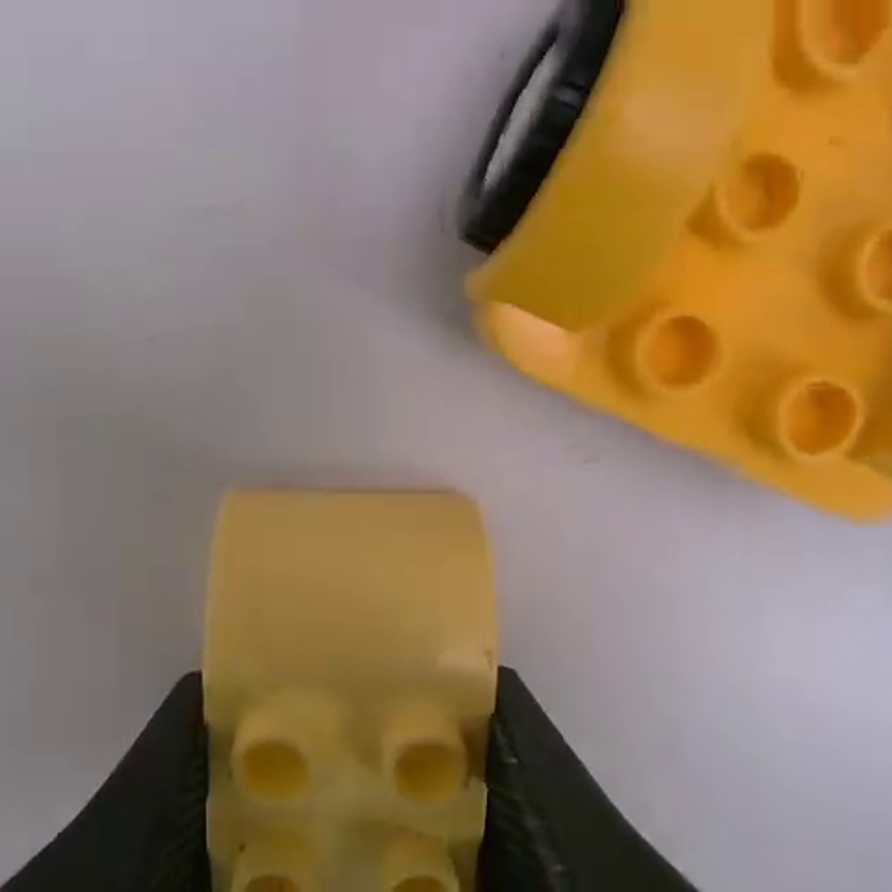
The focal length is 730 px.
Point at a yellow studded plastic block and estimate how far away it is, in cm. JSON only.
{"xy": [352, 658], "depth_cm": 7.7}
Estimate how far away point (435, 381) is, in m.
0.09
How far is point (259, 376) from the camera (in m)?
0.09
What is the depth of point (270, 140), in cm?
8.6
